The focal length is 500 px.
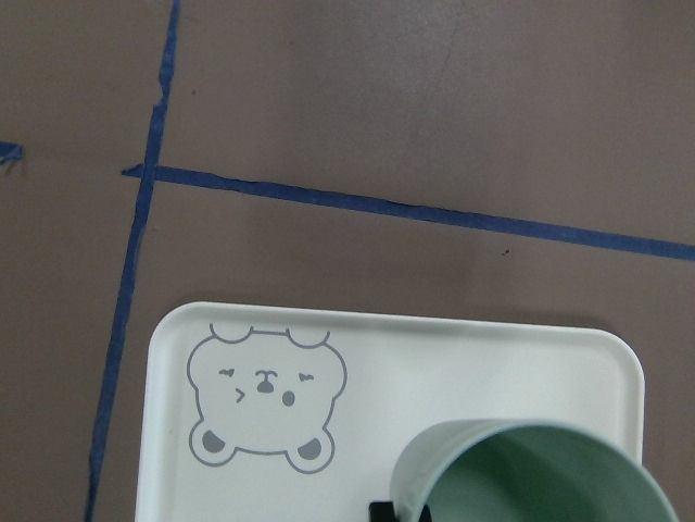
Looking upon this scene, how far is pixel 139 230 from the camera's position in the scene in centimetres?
33.2

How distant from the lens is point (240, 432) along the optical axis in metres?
0.32

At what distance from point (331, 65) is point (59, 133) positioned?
189mm

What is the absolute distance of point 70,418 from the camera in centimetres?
32.6

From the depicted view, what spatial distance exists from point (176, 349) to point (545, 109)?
0.29m

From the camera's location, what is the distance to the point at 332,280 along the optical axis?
32.8 centimetres

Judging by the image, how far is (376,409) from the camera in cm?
32.1

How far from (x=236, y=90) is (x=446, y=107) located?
0.14m

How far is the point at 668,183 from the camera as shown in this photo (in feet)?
1.08

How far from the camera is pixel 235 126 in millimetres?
335

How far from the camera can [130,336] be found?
0.33 metres

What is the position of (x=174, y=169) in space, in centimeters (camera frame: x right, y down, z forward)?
(-11.6, -6.0, 33.4)

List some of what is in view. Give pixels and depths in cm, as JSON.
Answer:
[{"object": "tray", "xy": [434, 360], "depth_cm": 32.2}]

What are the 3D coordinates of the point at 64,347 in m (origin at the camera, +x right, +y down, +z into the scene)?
(-0.186, 0.058, 0.329)

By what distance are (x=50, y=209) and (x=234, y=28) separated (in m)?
0.17
